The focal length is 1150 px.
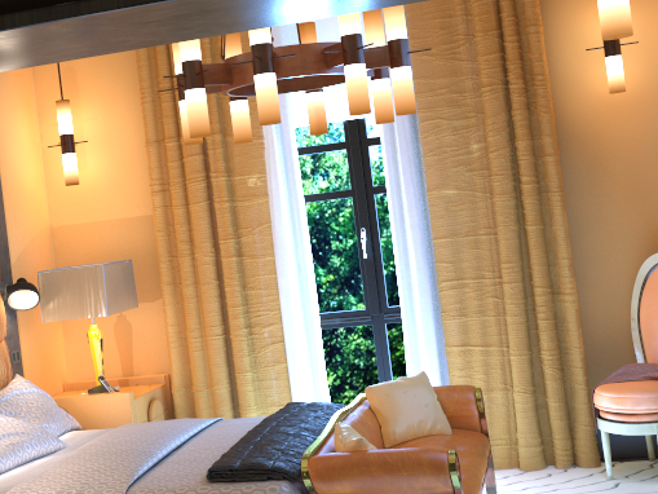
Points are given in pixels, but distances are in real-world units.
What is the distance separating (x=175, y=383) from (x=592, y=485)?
2476 mm

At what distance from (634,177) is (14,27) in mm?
4582

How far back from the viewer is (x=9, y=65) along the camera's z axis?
10.6ft

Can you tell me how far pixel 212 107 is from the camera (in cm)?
682

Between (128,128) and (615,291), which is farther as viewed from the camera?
(128,128)

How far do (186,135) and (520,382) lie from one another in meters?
2.57

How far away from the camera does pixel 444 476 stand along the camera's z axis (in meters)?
4.49

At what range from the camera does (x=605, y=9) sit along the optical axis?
11.1 feet

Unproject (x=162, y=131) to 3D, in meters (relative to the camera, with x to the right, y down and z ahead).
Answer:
(-1.02, -0.71, 6.95)

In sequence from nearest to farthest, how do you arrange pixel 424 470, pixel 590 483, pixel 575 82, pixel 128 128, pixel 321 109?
pixel 424 470, pixel 321 109, pixel 590 483, pixel 575 82, pixel 128 128

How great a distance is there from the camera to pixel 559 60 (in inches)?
261

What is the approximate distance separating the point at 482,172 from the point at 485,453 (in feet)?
5.67

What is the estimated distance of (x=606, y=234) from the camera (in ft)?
21.7

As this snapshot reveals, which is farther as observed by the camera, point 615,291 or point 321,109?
point 615,291

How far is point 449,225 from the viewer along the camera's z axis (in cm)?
664

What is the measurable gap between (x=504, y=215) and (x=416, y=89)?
0.88 m

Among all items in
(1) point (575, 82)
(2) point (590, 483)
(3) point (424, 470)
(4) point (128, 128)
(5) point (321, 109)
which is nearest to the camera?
(3) point (424, 470)

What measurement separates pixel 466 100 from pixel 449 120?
0.49 feet

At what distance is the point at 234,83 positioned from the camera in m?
4.80

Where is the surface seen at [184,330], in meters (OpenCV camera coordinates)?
(-0.89, 0.51, 6.99)

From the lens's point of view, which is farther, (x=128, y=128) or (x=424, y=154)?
(x=128, y=128)

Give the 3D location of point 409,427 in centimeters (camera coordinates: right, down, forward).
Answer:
(39, 89, 573)

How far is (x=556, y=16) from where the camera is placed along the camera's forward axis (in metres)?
6.61
